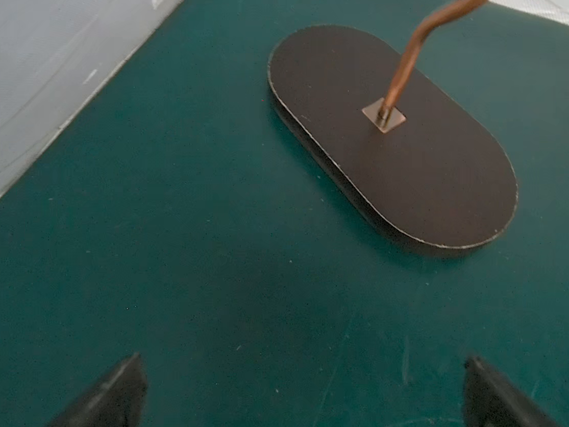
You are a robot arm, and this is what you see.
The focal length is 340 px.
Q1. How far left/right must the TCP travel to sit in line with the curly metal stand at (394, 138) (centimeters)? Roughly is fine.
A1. Roughly 6 centimeters right.

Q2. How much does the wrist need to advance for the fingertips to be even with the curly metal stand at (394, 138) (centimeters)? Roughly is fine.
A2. Close to 17 centimeters.

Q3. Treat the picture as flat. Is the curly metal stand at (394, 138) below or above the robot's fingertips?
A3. In the picture, the curly metal stand at (394, 138) is above the robot's fingertips.

